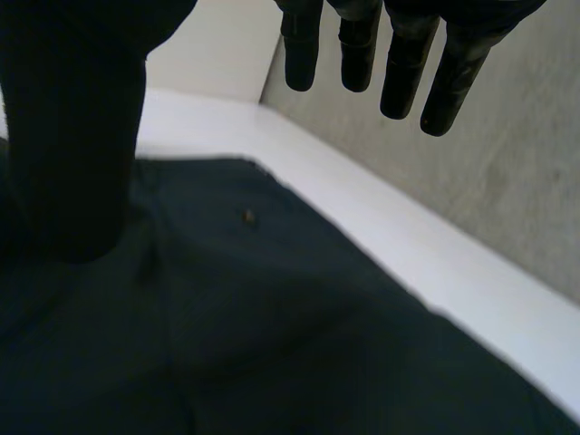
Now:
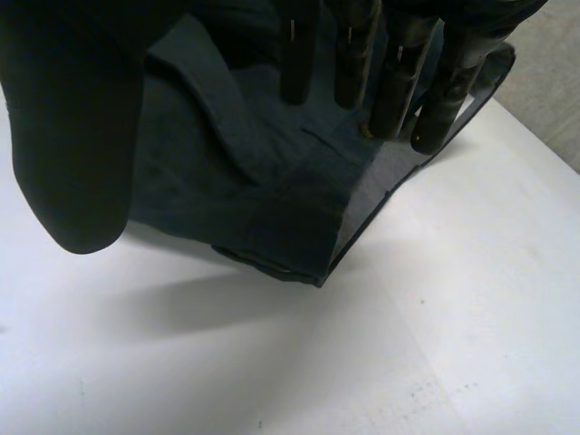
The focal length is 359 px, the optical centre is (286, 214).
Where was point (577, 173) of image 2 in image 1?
[484, 245]
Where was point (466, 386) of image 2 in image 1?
out of view
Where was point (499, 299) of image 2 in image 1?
out of view
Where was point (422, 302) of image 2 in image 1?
out of view
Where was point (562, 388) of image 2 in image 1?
out of view
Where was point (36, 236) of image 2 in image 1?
out of view
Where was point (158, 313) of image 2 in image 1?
out of view
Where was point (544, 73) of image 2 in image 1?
[427, 160]
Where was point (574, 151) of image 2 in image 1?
[474, 226]
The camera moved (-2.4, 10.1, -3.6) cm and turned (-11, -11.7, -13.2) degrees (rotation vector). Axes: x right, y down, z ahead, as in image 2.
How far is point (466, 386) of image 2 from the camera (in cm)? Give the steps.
Same point in image 1: out of view, so can't triangulate
Depth ≈ 19.0 cm
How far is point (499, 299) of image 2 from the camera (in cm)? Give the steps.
Same point in image 1: out of view, so can't triangulate
Depth ≈ 25.5 cm
